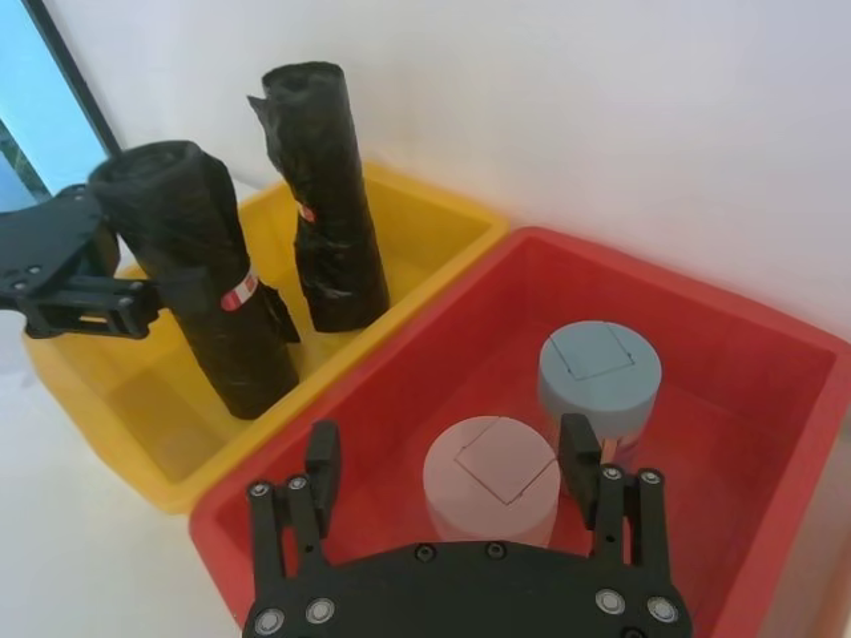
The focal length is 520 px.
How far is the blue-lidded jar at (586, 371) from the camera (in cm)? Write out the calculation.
True size: about 4.9 cm
Edge pixels: (541, 351), (653, 403)
Size in pixels = sqrt((653 - 541)^2 + (403 - 351)^2) = 123 px
Distance from the camera = focal length * true size / size in pixels = 520 * 4.9 / 123 = 20.7 cm
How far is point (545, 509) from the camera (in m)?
0.173
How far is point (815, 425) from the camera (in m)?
0.202
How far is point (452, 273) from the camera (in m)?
0.294
